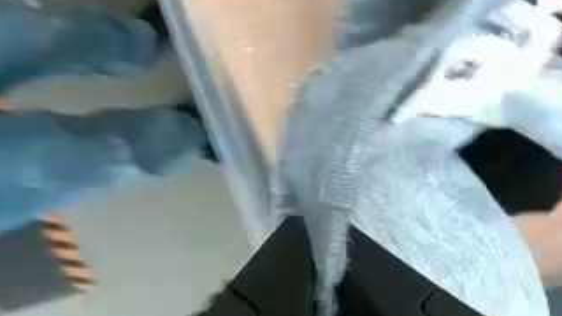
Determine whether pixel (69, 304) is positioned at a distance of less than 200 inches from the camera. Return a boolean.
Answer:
true
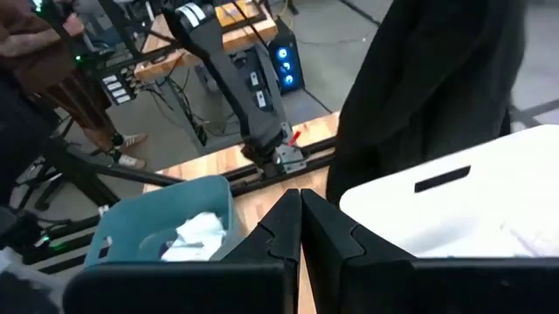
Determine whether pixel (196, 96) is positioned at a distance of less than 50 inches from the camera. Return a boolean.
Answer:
false
